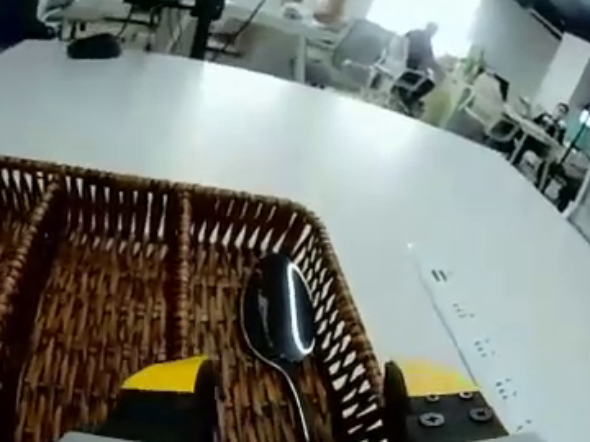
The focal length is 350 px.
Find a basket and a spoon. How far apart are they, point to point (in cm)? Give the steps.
Basket: pixel (31, 284), depth ~ 13.9 cm
Spoon: pixel (276, 298), depth ~ 18.6 cm
Offset in the image plane ~ 12.4 cm
Depth offset = 18.6 - 13.9 = 4.7 cm
Straight-line distance = sqrt(offset in the image plane**2 + depth offset**2) = sqrt(12.4**2 + 4.7**2) = 13.3 cm
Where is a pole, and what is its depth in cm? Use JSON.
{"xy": [210, 12], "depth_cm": 68.6}
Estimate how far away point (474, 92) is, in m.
2.704
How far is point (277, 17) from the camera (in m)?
1.751
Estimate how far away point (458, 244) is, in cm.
36.3
